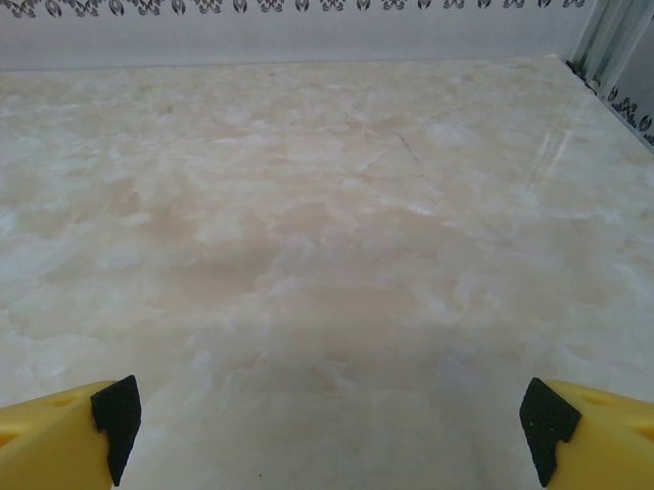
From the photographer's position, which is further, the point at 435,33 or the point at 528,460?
the point at 435,33

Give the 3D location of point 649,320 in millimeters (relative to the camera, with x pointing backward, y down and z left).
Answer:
(-200, 36, -162)

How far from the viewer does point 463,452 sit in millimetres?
159

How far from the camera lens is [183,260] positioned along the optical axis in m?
0.23

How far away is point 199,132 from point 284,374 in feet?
0.70

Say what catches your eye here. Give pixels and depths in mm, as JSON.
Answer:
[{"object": "back wall", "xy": [307, 31], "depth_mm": 394}]

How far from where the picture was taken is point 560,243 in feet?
0.77

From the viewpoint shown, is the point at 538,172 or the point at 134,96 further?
the point at 134,96

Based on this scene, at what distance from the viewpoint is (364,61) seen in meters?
0.40

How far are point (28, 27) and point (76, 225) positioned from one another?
27.0 centimetres

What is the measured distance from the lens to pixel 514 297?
20.9 cm

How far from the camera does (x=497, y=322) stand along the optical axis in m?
0.20

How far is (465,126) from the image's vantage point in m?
0.32

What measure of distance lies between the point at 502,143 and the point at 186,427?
0.28 metres

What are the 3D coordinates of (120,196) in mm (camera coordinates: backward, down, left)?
(-263, -35, 136)

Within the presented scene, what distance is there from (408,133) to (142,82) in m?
0.25

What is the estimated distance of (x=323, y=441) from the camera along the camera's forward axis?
16.2 cm

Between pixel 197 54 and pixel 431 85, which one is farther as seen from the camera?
pixel 197 54
